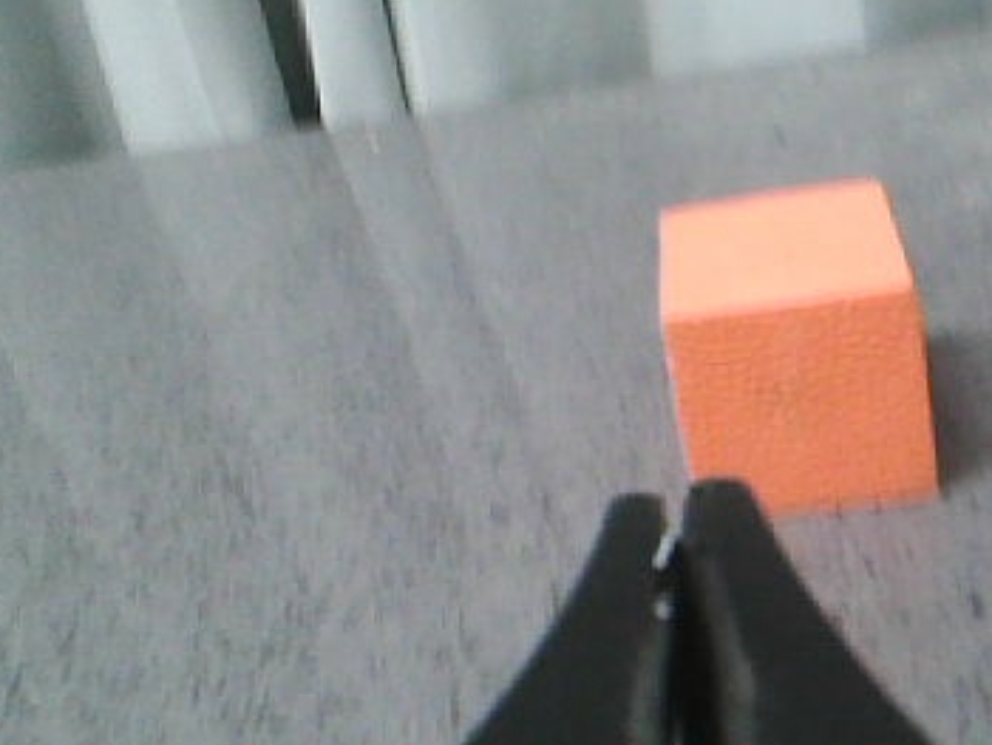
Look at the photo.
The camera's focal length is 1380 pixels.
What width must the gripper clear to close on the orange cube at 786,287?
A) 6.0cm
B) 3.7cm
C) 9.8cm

A

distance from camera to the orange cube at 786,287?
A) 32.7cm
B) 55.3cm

A

